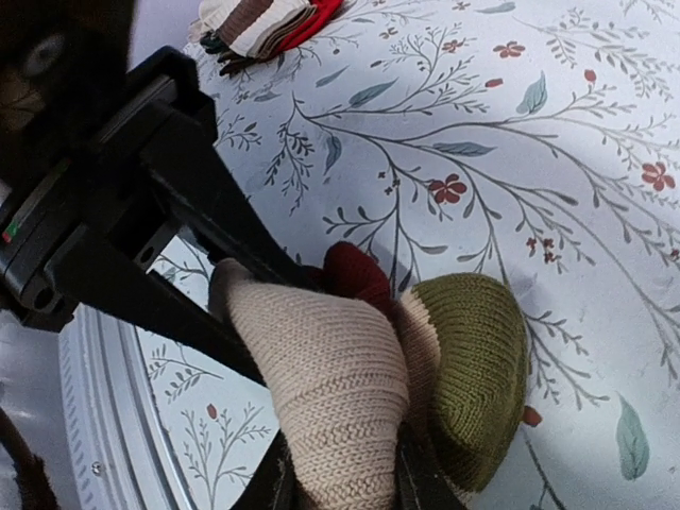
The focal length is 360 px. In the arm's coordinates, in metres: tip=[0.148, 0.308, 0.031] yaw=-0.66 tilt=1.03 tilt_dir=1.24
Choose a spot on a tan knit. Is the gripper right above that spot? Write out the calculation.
Tan knit: at (326, 351)
Where the gripper would land: (346, 437)
Error right in the image ~ 0.010 m (measured parallel to the ground, though from here the point appears left of the landing spot)
Error up in the image ~ 0.019 m
Image right, in the arm's axes = (cos(yaw), sin(yaw)) = (cos(-0.66), sin(-0.66)) = (0.790, -0.613)
Image up, in the arm's axes = (-sin(yaw), cos(yaw)) = (0.613, 0.790)
Move = error right * image right + error up * image up = 0.010 * (0.790, -0.613) + 0.019 * (0.613, 0.790) = (0.020, 0.009) m
Goal = tip + move = (0.148, 0.308) + (0.020, 0.009) = (0.168, 0.317) m
Length of the move = sqrt(0.020**2 + 0.009**2) = 0.022 m
Lined up (within 0.02 m)? 0.022 >= 0.02, so no
